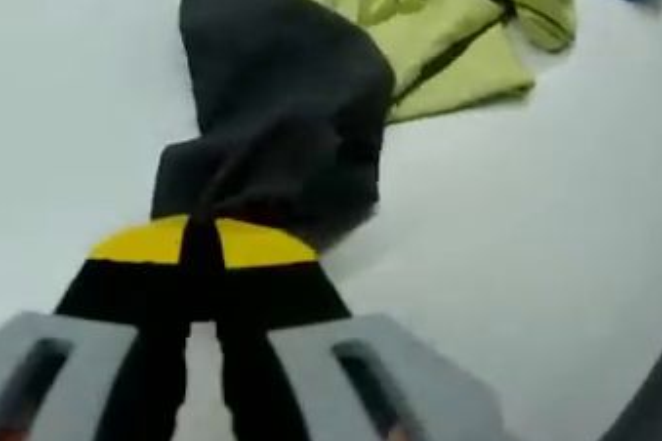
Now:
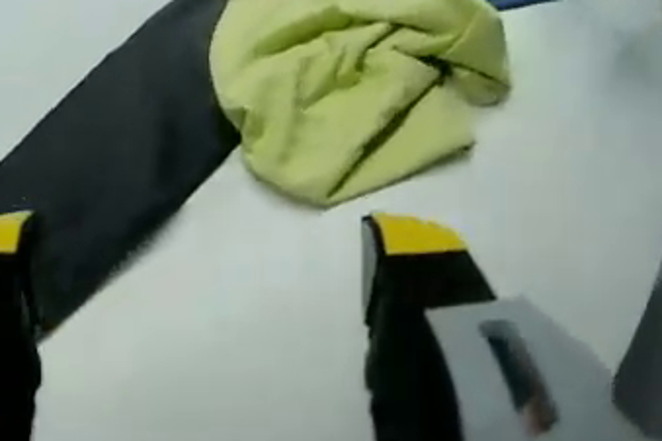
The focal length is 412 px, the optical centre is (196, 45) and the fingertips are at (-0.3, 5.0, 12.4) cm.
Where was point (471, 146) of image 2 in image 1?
[530, 87]
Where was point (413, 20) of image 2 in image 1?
out of view
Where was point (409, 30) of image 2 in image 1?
out of view
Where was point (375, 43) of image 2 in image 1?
out of view
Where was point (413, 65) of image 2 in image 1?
out of view
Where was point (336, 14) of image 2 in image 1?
out of view
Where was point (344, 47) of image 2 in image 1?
out of view
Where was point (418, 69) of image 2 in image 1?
[480, 2]
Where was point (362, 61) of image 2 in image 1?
out of view
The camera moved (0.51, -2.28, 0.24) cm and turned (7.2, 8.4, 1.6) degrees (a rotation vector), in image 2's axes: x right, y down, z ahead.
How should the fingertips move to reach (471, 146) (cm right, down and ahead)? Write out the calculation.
Match in image 1: (530, 87)
Lens distortion: too large to triangulate
Depth by eye ≈ 22.1 cm
Right of the camera ≈ 18.1 cm
Down from the camera ≈ 6.6 cm
Offset = (right, down, depth) − fingertips = (18.1, 6.6, 22.1) − (-0.3, 5.0, 12.4) = (18.4, 1.6, 9.7) cm
If I closed now, would that point be between the fingertips? no
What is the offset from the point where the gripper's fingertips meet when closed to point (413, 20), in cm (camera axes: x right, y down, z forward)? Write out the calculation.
Match in image 1: out of view, so can't triangulate
Depth by eye ≈ 28.6 cm
Right of the camera ≈ 16.7 cm
Down from the camera ≈ -2.0 cm
Offset = (right, down, depth) − fingertips = (16.7, -2.0, 28.6) − (-0.3, 5.0, 12.4) = (17.0, -7.0, 16.2) cm
If I closed now, would that point be between the fingertips? no
